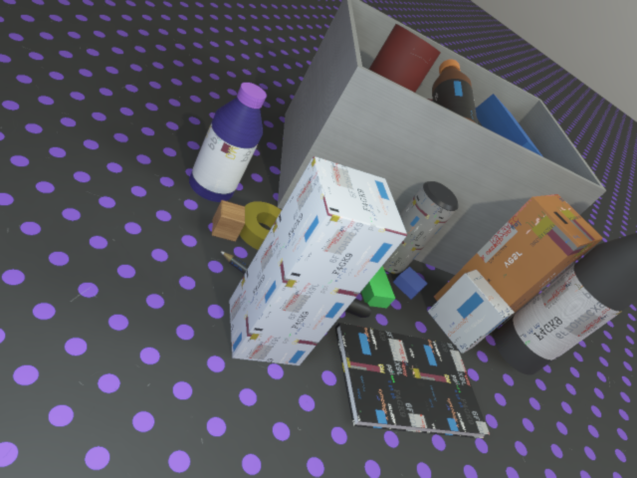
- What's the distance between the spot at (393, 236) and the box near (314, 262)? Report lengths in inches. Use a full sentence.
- The 3D distance between the spot at (393, 236) and the box near (314, 262) comes to 2.6in.
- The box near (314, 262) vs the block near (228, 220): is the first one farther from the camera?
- no
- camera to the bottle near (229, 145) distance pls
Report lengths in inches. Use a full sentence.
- The scene depth at the bottle near (229, 145) is 22.8in.
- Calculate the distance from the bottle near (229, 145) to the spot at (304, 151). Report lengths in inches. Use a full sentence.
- As the crow flies, the bottle near (229, 145) to the spot at (304, 151) is 4.4in.
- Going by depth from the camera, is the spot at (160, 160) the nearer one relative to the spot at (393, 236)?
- no
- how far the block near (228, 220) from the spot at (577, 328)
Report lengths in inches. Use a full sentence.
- Going straight from the block near (228, 220) to the spot at (577, 328) covers 17.5in.
